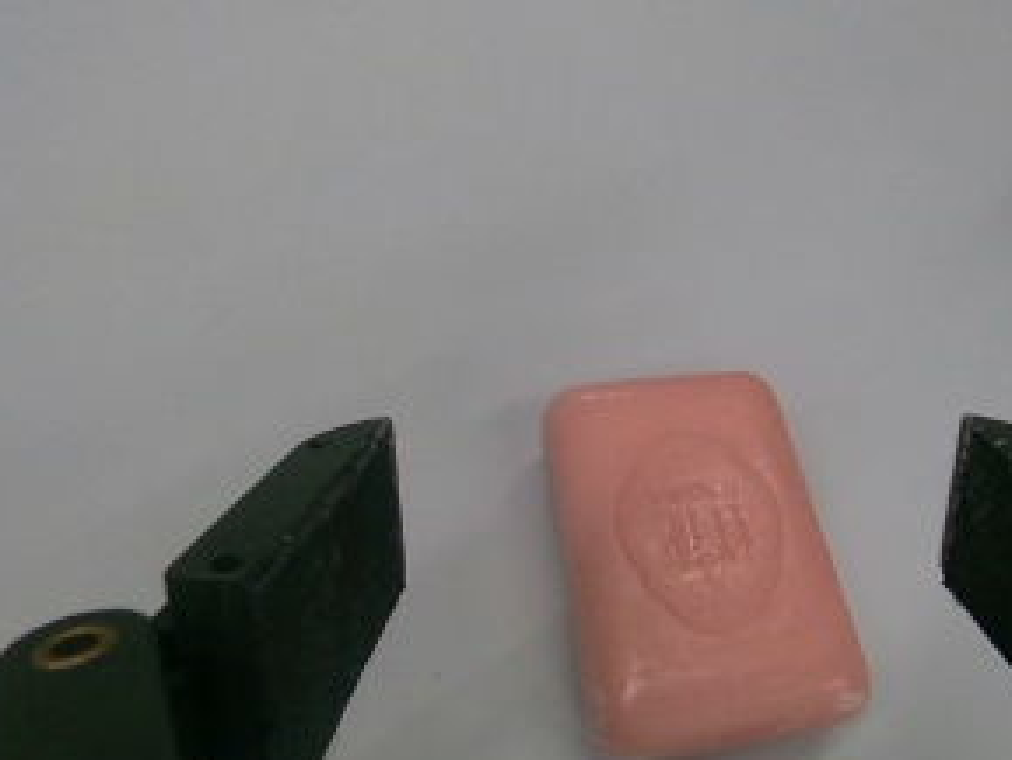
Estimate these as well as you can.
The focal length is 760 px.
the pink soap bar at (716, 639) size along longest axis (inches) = 3.0
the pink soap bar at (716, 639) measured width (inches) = 2.1
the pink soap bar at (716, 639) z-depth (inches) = 5.6
